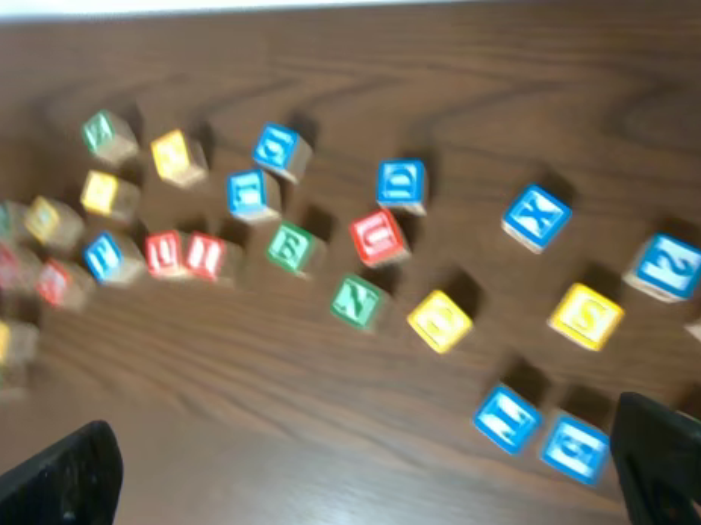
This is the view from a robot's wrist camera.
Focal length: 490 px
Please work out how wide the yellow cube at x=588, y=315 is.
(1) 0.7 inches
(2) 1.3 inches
2
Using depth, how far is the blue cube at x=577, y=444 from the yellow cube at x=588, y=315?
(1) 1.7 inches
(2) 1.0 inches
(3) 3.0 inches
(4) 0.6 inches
3
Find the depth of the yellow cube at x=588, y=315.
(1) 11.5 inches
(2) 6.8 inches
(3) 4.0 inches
1
